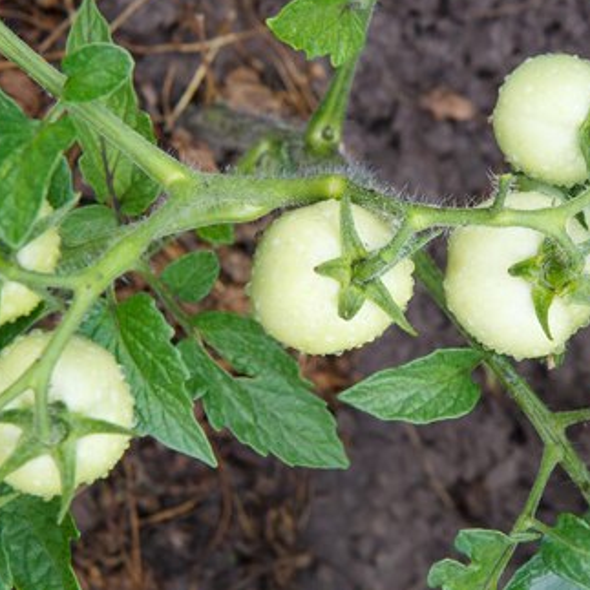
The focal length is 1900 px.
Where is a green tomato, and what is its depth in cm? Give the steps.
Location: (508, 293)
Endpoints: (483, 227), (541, 357)
Apparent span = sqrt((541 - 483)^2 + (357 - 227)^2) = 142 px
True span ≈ 3.8 cm
Depth = focal length * true span / apparent span = 1900 * 3.8 / 142 = 50.8 cm
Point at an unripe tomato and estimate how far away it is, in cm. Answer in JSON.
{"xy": [66, 389], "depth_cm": 46.3}
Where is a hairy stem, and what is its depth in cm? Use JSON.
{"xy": [523, 399], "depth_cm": 53.9}
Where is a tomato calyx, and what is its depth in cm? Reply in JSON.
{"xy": [53, 442], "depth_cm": 44.6}
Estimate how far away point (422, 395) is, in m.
0.531
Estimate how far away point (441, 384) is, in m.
0.534
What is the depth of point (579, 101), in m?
0.521
